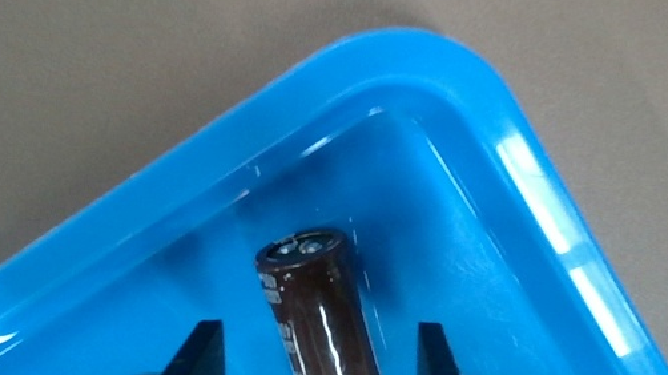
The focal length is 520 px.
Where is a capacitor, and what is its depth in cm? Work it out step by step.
Position in the image: (321, 338)
Opposite edges: (287, 348), (365, 323)
Span in pixels = sqrt((365 - 287)**2 + (348 - 323)**2) = 82 px
Real span ~ 2.5 cm
Depth = focal length * real span / span in pixels = 520 * 2.5 / 82 = 15.9 cm
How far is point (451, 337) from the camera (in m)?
0.179
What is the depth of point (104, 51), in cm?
16.4
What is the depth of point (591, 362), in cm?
16.0
